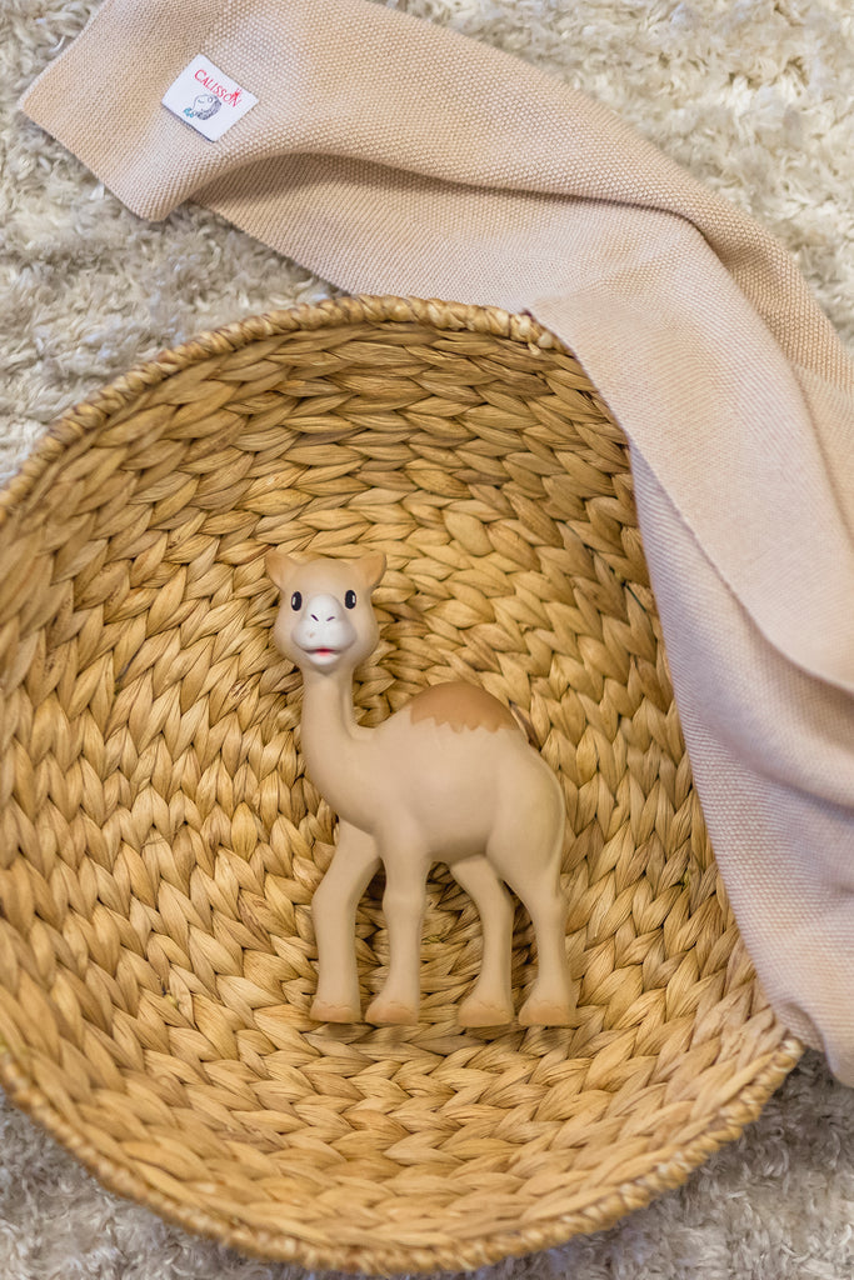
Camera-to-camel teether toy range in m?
approximately 0.603 m
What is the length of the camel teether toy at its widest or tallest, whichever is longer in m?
approximately 0.165 m
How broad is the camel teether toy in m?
approximately 0.087 m
